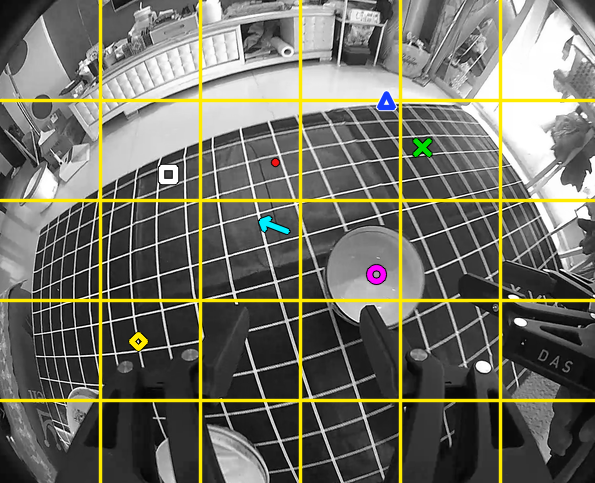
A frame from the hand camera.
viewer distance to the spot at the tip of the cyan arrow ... 29.1 centimeters
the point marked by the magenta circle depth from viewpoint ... 24.6 centimeters
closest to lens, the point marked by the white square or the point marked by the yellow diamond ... the point marked by the yellow diamond
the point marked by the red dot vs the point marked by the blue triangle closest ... the point marked by the red dot
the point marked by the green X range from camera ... 34.8 centimeters
